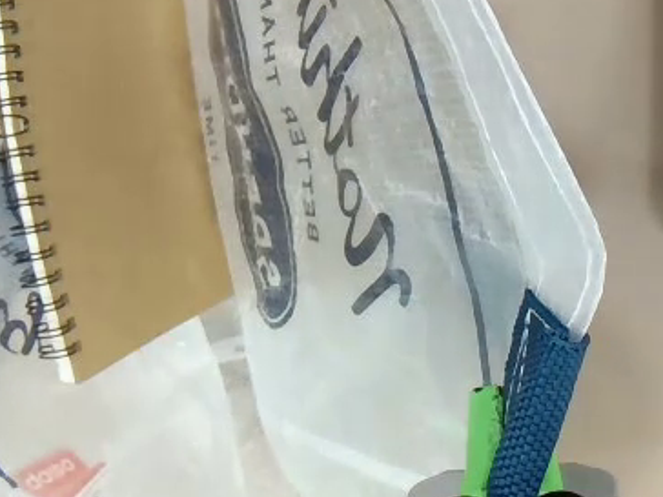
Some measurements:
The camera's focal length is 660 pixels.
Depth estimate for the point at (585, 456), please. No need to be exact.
about 32 cm
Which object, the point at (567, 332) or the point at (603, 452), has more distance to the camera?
the point at (603, 452)
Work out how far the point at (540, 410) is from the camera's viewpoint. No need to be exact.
about 11 cm
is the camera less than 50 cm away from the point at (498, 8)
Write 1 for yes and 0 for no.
1
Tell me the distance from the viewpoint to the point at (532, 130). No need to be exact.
about 12 cm
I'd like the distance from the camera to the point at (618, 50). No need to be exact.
about 28 cm
